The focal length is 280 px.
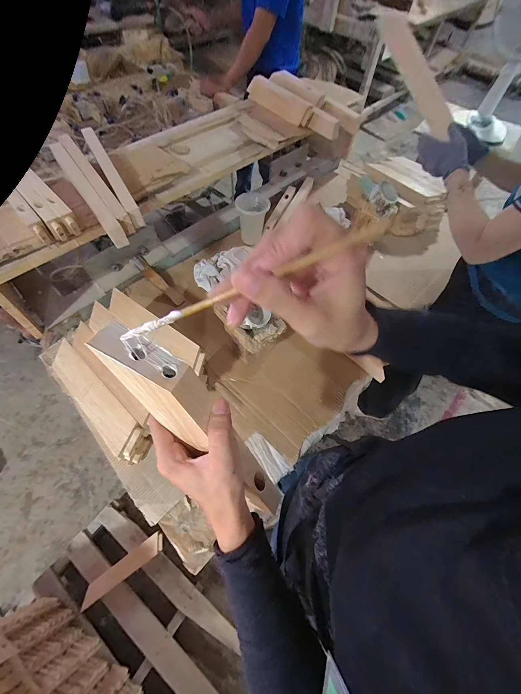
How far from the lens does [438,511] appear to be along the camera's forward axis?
0.662 feet

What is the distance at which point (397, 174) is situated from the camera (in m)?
1.069

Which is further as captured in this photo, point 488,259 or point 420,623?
point 488,259

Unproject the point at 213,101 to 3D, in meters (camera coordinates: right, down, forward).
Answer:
(-0.215, -1.110, 1.251)

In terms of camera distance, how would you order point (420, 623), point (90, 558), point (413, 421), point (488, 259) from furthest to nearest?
point (413, 421)
point (90, 558)
point (488, 259)
point (420, 623)

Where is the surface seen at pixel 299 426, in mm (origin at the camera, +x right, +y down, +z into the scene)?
(98, 199, 701)

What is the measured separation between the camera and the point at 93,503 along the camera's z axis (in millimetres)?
1166

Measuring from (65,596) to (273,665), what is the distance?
113.3 centimetres

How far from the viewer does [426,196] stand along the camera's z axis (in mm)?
1011

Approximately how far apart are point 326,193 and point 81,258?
140.2 centimetres

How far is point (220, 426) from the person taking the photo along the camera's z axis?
241mm

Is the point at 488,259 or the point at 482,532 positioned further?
the point at 488,259

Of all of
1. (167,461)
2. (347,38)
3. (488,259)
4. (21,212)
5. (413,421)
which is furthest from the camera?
(347,38)

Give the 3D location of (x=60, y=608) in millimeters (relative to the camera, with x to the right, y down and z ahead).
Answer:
(-663, 867, 925)

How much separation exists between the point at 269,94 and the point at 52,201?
28.80 inches

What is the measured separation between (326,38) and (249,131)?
6.232ft

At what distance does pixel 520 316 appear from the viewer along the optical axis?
2.517 ft

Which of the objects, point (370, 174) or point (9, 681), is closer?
point (9, 681)

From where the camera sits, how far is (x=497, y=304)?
77.4cm

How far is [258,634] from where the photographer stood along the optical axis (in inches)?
9.98

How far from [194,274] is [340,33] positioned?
7.583 ft

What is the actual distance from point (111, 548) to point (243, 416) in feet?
2.742

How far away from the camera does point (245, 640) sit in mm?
256
